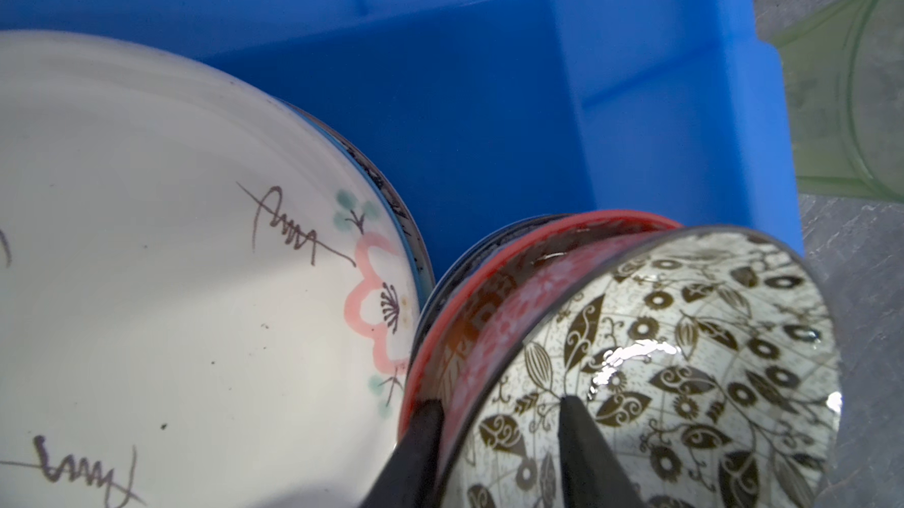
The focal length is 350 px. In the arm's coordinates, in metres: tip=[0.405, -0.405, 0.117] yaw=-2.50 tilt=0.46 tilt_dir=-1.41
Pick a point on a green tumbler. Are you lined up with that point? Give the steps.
Green tumbler: pixel (880, 58)
Spot straight below the gripper: (460, 334)
Gap right in the image ≈ 0.141 m
Gap up in the image ≈ 0.103 m
Image right, in the arm's axes = (cos(yaw), sin(yaw)) = (cos(-2.50), sin(-2.50)) = (-0.801, -0.598)
Image up, in the arm's axes = (-sin(yaw), cos(yaw)) = (0.598, -0.801)
Move = gap right * image right + gap up * image up = 0.141 * (-0.801, -0.598) + 0.103 * (0.598, -0.801) = (-0.051, -0.167) m
Target = tip + move = (0.405, -0.405) + (-0.051, -0.167) = (0.354, -0.572) m
Length of the move = sqrt((-0.051)^2 + (-0.167)^2) = 0.175 m
Lined up (within 0.02 m)? 0.175 >= 0.02, so no
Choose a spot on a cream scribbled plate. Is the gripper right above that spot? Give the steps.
Cream scribbled plate: pixel (208, 287)
Spot straight below the gripper: (460, 334)
Gap right in the image ≈ -0.097 m
Gap up in the image ≈ 0.027 m
Image right, in the arm's axes = (cos(yaw), sin(yaw)) = (cos(-2.50), sin(-2.50)) = (-0.801, -0.598)
Image up, in the arm's axes = (-sin(yaw), cos(yaw)) = (0.598, -0.801)
Move = gap right * image right + gap up * image up = -0.097 * (-0.801, -0.598) + 0.027 * (0.598, -0.801) = (0.094, 0.036) m
Target = tip + move = (0.405, -0.405) + (0.094, 0.036) = (0.499, -0.369) m
Length of the move = sqrt(0.094^2 + 0.036^2) = 0.101 m
Lined up (within 0.02 m)? 0.101 >= 0.02, so no
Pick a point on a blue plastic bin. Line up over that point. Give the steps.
Blue plastic bin: pixel (541, 67)
Spot straight below the gripper: (460, 334)
Gap right in the image ≈ 0.048 m
Gap up in the image ≈ 0.123 m
Image right, in the arm's axes = (cos(yaw), sin(yaw)) = (cos(-2.50), sin(-2.50)) = (-0.801, -0.598)
Image up, in the arm's axes = (-sin(yaw), cos(yaw)) = (0.598, -0.801)
Move = gap right * image right + gap up * image up = 0.048 * (-0.801, -0.598) + 0.123 * (0.598, -0.801) = (0.035, -0.127) m
Target = tip + move = (0.405, -0.405) + (0.035, -0.127) = (0.440, -0.532) m
Length of the move = sqrt(0.035^2 + (-0.127)^2) = 0.132 m
Lined up already (within 0.02 m)? 0.132 >= 0.02, so no
